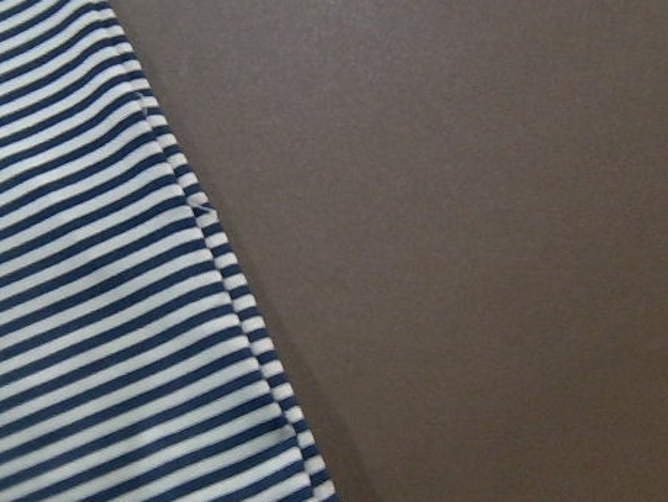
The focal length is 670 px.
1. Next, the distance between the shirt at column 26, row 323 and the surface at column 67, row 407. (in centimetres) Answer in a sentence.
My estimate is 2.6 centimeters.
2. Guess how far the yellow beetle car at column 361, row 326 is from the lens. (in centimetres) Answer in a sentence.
I don't see any yellow beetle car in this image.
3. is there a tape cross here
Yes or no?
no
